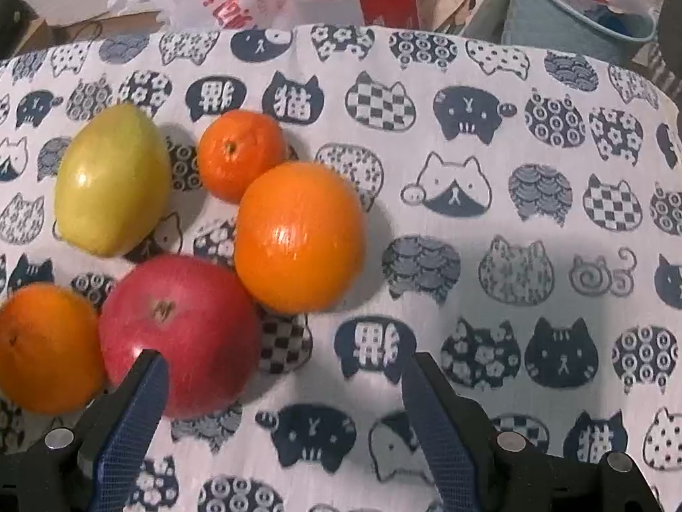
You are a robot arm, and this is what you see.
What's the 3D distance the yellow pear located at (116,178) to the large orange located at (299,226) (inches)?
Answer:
About 3.6 inches.
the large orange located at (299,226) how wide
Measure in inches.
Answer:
About 2.0 inches.
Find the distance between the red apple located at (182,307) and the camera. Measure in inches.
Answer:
About 5.9 inches.
